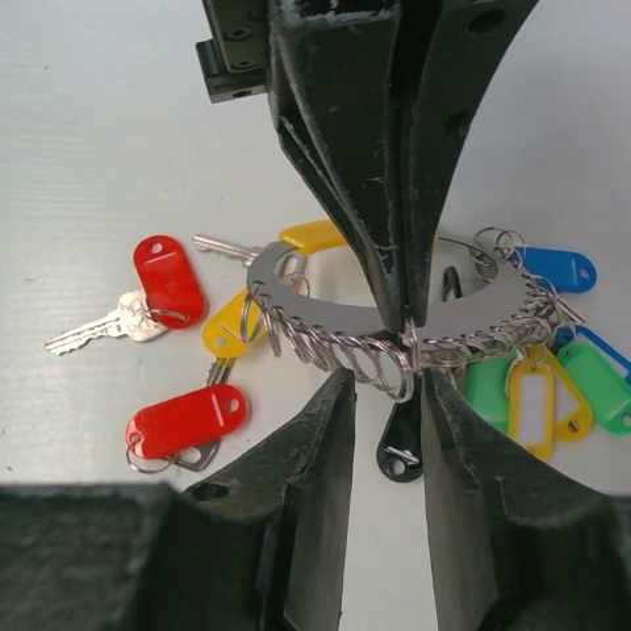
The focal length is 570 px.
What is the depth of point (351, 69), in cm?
11.4
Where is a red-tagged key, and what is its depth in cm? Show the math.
Position in the image: (162, 263)
Endpoints: (146, 291), (192, 272)
Apparent size = sqrt((192 - 146)^2 + (291 - 272)^2) = 50 px
Actual size ≈ 2.2 cm
Distance from the camera = focal length * actual size / apparent size = 570 * 2.2 / 50 = 25.1 cm
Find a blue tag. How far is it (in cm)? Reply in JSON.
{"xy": [568, 270], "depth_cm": 28.0}
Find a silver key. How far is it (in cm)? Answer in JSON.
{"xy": [128, 321], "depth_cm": 24.8}
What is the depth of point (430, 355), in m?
0.188
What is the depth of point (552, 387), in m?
0.255
